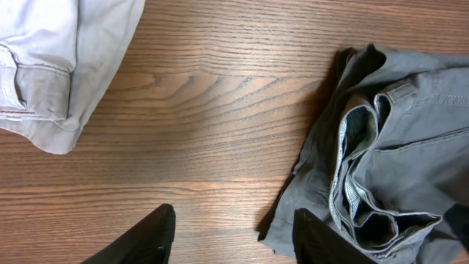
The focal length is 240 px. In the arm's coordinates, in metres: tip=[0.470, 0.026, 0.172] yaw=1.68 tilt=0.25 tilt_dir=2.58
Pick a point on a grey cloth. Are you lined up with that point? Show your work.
Grey cloth: at (378, 179)
Where the gripper would land: (209, 122)
Gap right in the picture ≈ 0.198 m
Gap up in the picture ≈ -0.068 m
Picture right, in the arm's axes = (cos(yaw), sin(yaw)) = (cos(1.68), sin(1.68)) = (-0.109, 0.994)
Picture up, in the arm's axes = (-sin(yaw), cos(yaw)) = (-0.994, -0.109)
Move = gap right × picture right + gap up × picture up = 0.198 × (-0.109, 0.994) + (-0.068) × (-0.994, -0.109) = (0.046, 0.204) m
New position = tip + move = (0.470, 0.026) + (0.046, 0.204) = (0.516, 0.230) m
Length of the move = √(0.046² + 0.204²) = 0.209 m
Lined up (within 0.02 m)? 0.209 ≥ 0.02, so no
